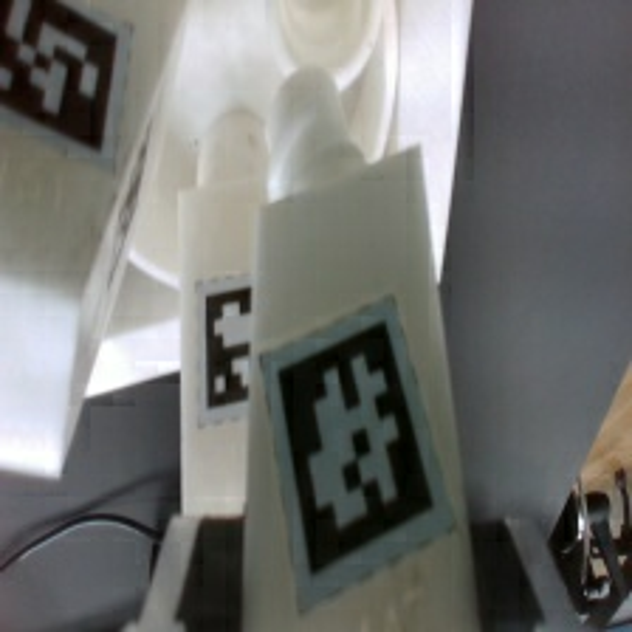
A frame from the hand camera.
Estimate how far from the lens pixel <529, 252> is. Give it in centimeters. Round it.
24 centimeters.
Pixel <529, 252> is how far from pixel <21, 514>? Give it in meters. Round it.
0.33 meters.
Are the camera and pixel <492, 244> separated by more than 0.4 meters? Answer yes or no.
No.
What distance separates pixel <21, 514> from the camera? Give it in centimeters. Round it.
30 centimeters.
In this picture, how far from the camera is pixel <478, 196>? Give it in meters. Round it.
0.21 meters.
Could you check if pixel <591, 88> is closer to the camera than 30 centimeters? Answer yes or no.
Yes.
